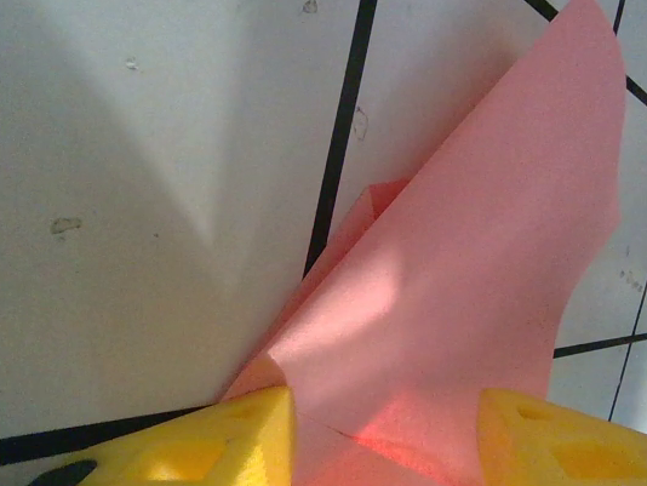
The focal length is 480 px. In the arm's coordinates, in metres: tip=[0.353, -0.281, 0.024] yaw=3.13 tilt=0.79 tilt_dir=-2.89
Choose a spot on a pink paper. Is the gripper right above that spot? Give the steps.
Pink paper: pixel (442, 306)
Where the gripper would land: (348, 387)
Error right in the image ≈ 0.030 m
Error up in the image ≈ 0.010 m
Image right, in the arm's axes = (cos(yaw), sin(yaw)) = (cos(3.13), sin(3.13)) = (-1.000, 0.012)
Image up, in the arm's axes = (-sin(yaw), cos(yaw)) = (-0.012, -1.000)
Move = error right × image right + error up × image up = 0.030 × (-1.000, 0.012) + 0.010 × (-0.012, -1.000) = (-0.030, -0.010) m
New position = tip + move = (0.353, -0.281) + (-0.030, -0.010) = (0.323, -0.291) m
Length of the move = √((-0.030)² + (-0.010)²) = 0.032 m
Lined up (within 0.02 m)? 0.032 ≥ 0.02, so no
